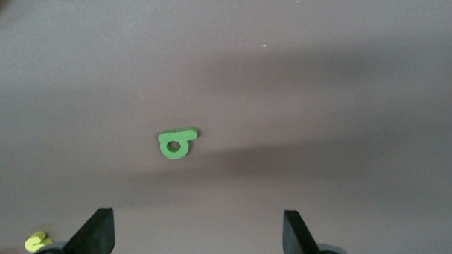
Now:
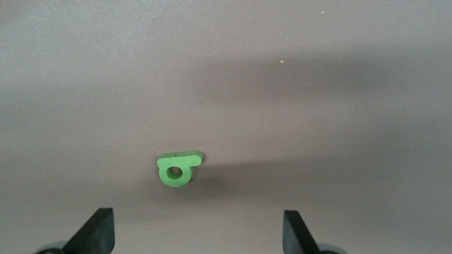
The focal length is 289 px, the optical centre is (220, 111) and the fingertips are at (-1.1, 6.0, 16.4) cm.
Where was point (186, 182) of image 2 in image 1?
[184, 154]
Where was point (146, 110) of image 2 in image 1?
[147, 92]
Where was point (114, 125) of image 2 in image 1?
[118, 106]
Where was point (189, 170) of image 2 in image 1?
[186, 143]
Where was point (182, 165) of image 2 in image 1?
[180, 139]
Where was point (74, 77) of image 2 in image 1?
[82, 65]
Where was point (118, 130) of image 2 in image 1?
[123, 111]
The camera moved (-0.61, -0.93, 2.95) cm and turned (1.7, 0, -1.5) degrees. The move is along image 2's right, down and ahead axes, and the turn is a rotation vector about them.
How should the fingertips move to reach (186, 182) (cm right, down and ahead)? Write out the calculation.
Match in image 1: (184, 154)
Lens distortion: small
Corrected for the turn = (184, 154) rotated by (-1.7, 0, 1.5) degrees = (183, 162)
Disparity in y = 162 − 182 = -20 px
Pixels from centre = 162 − 111 = 51 px
Depth = (focal length × move down − pixels from centre × move ahead) / disparity = (289 × (-0.93) − 51 × 2.95) / (-20) = (-268.77 − 150.45) / (-20) = -419.22 / (-20) = 21.0 cm
Right of the camera = (x − centre x) × depth / focal length = (186 − 220) × 21.0 / 289 = -2.5 cm
Down from the camera = (y − centre y) × depth / focal length = (182 − 111) × 21.0 / 289 = 5.2 cm
Offset = (right, down, depth) − fingertips = (-2.5, 5.2, 21.0) − (-1.1, 6.0, 16.4) = (-1.4, -0.8, 4.6) cm
Is that point where the fingertips would close? no
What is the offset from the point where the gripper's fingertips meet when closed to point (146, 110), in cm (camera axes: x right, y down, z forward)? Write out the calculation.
Match in image 1: (147, 92)
Lens distortion: small
Corrected for the turn = (147, 92) rotated by (-1.7, 0, 1.5) degrees = (148, 99)
Disparity in y = 99 − 110 = -11 px
Pixels from centre = 99 − 111 = -12 px
Depth = (focal length × move down − pixels from centre × move ahead) / disparity = (289 × (-0.93) − (-12) × 2.95) / (-11) = (-268.77 − (-35.4)) / (-11) = -233.37 / (-11) = 21.2 cm
Right of the camera = (x − centre x) × depth / focal length = (146 − 220) × 21.2 / 289 = -5.4 cm
Down from the camera = (y − centre y) × depth / focal length = (110 − 111) × 21.2 / 289 = -0.1 cm
Offset = (right, down, depth) − fingertips = (-5.4, -0.1, 21.2) − (-1.1, 6.0, 16.4) = (-4.3, -6.1, 4.8) cm
Is that point where the fingertips would close? no
